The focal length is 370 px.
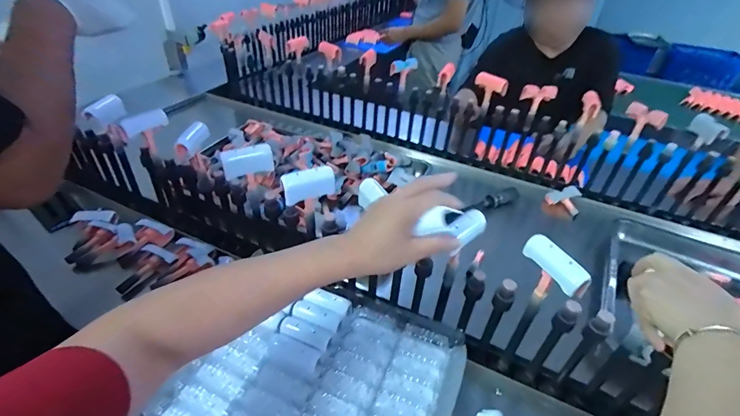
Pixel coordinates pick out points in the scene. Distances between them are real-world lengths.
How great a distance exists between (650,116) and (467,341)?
0.65 meters

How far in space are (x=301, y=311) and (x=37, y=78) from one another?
526 mm

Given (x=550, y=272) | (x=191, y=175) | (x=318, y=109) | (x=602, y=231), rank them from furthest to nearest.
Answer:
(x=318, y=109)
(x=602, y=231)
(x=191, y=175)
(x=550, y=272)

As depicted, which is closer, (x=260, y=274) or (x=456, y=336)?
(x=260, y=274)

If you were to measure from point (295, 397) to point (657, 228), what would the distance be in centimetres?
88.9

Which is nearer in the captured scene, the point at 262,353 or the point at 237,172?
the point at 262,353

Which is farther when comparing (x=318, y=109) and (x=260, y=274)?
(x=318, y=109)

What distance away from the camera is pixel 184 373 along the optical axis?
0.49 meters

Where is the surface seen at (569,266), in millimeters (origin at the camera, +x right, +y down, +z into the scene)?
(220, 65, 407)

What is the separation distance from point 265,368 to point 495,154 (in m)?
0.80

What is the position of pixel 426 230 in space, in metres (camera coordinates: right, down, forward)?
(0.057, 0.023, 0.371)

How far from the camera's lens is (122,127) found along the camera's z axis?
624 mm

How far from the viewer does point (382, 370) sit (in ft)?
1.70

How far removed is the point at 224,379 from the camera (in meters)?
0.49

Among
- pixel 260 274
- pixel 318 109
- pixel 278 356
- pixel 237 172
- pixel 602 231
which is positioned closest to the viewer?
pixel 260 274

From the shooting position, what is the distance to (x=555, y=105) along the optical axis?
4.427ft

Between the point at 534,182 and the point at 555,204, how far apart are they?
0.09 metres

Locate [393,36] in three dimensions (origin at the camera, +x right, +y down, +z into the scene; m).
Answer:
(0.112, -0.830, 1.781)

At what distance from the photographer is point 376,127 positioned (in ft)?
3.70

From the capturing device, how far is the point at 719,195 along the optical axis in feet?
2.79

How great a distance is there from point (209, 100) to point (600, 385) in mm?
1349

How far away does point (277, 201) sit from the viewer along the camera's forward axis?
0.60 metres

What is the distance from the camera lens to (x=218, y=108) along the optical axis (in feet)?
4.36
